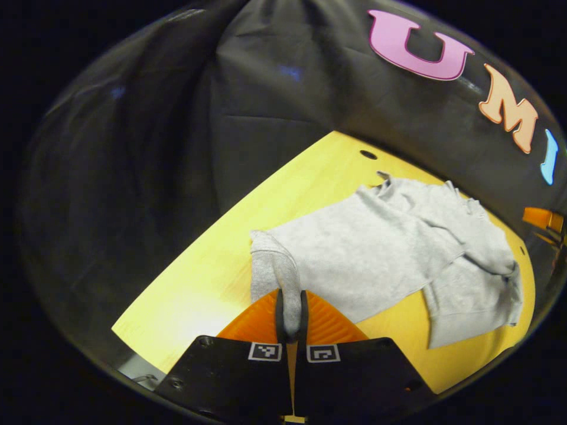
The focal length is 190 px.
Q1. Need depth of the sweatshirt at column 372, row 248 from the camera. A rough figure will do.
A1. 198 millimeters.

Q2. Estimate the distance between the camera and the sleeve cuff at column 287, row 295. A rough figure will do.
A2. 127 millimeters.

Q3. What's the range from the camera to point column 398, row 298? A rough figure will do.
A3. 154 millimeters.

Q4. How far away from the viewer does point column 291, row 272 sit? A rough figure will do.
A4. 156 millimeters.

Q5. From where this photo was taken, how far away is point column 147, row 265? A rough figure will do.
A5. 393 millimeters.

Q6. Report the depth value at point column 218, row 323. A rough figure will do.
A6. 126 millimeters.

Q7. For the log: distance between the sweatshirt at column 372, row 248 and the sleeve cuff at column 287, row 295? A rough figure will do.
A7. 125 millimeters.

